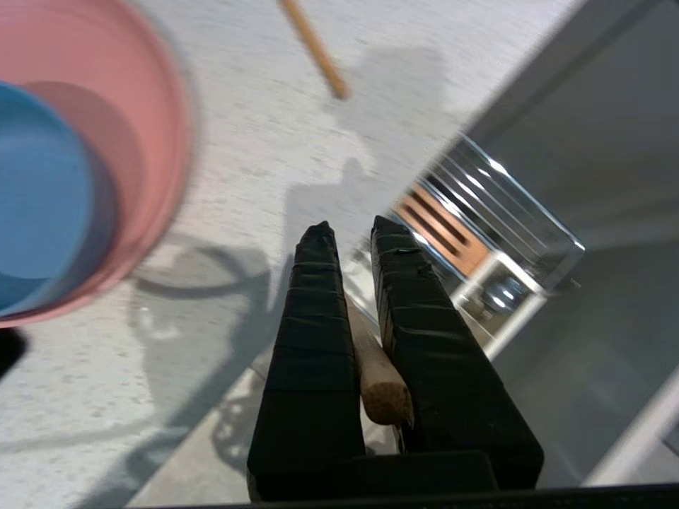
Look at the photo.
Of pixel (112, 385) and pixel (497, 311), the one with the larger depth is pixel (497, 311).
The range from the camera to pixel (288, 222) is 27.2 cm.
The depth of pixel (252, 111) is 27.7 cm.
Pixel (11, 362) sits 25.6 cm from the camera.
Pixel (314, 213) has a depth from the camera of 27.4 cm.
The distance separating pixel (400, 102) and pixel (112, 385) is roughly 23.9 cm.
